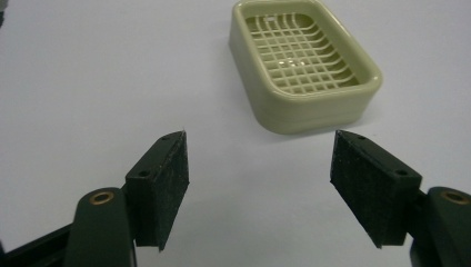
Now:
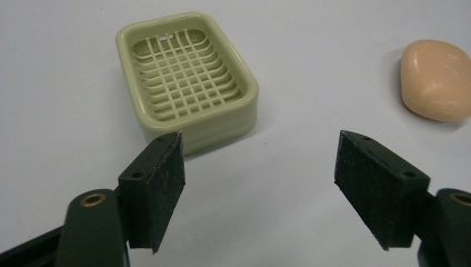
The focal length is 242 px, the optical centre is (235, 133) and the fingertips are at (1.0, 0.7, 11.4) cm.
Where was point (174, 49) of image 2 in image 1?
[282, 30]
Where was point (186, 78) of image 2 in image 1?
[296, 58]
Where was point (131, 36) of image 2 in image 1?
[246, 9]
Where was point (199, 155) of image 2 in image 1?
[303, 135]
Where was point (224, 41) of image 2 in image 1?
[339, 28]
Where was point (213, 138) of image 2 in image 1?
[323, 120]
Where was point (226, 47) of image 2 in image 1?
[341, 33]
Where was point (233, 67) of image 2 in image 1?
[349, 53]
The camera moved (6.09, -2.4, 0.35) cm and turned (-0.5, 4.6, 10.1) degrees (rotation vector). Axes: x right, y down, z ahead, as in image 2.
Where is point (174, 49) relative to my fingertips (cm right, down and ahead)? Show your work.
Same point in image 1: (282, 30)
Lens distortion: small
Corrected for the turn = (282, 30) rotated by (0.5, -4.6, -10.1) degrees = (244, 24)
Disparity in x = 244 - 174 = 70 px
Pixels from centre = 244 - 235 = 9 px
Depth = (focal length × move right - pixels from centre × move ahead) / disparity = (242 × 6.09 - 9 × 0.35) / 70 = (1473.78 - 3.15) / 70 = 1470.63 / 70 = 21.0 cm
Right of the camera = (x - centre x) × depth / focal length = (174 - 235) × 21.0 / 242 = -5.3 cm
Down from the camera = (y - centre y) × depth / focal length = (49 - 133) × 21.0 / 242 = -7.3 cm
Offset = (right, down, depth) - fingertips = (-5.3, -7.3, 21.0) - (1.0, 0.7, 11.4) = (-6.3, -8.0, 9.6) cm
Between the fingers? no
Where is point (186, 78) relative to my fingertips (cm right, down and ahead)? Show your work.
Same point in image 1: (296, 58)
Lens distortion: small
Corrected for the turn = (296, 58) rotated by (0.5, -4.6, -10.1) degrees = (262, 49)
Disparity in x = 262 - 186 = 76 px
Pixels from centre = 262 - 235 = 27 px
Depth = (focal length × move right - pixels from centre × move ahead) / disparity = (242 × 6.09 - 27 × 0.35) / 76 = (1473.78 - 9.45) / 76 = 1464.33 / 76 = 19.3 cm
Right of the camera = (x - centre x) × depth / focal length = (186 - 235) × 19.3 / 242 = -3.9 cm
Down from the camera = (y - centre y) × depth / focal length = (78 - 133) × 19.3 / 242 = -4.4 cm
Offset = (right, down, depth) - fingertips = (-3.9, -4.4, 19.3) - (1.0, 0.7, 11.4) = (-4.9, -5.1, 7.9) cm
Between the fingers? no
